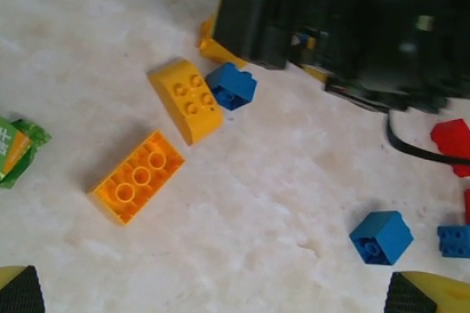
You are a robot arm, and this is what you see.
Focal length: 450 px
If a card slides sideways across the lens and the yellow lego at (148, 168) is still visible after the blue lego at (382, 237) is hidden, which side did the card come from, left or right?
right

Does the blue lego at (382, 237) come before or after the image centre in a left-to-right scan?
after

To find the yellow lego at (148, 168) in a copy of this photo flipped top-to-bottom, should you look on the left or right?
left

